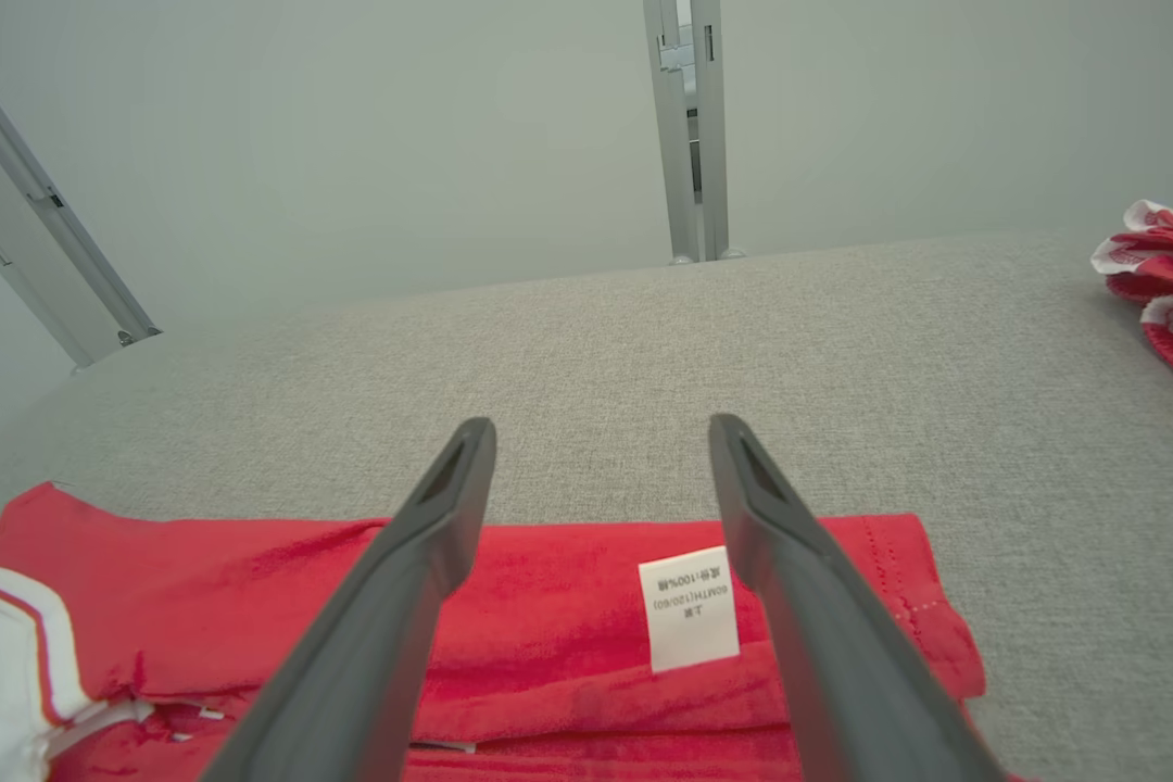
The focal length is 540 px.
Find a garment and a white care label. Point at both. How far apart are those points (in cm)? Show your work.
Garment: pixel (116, 644), depth ≈ 19.3 cm
White care label: pixel (685, 582), depth ≈ 15.0 cm
Difference in the image plane ≈ 20.7 cm
Depth difference = 19.3 - 15.0 = 4.3 cm
Total distance = √(difference in the image plane² + depth difference²) = √(20.7² + 4.3²) = 21.1 cm
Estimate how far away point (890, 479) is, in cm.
21.3
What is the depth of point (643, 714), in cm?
14.8
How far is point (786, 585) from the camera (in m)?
0.073
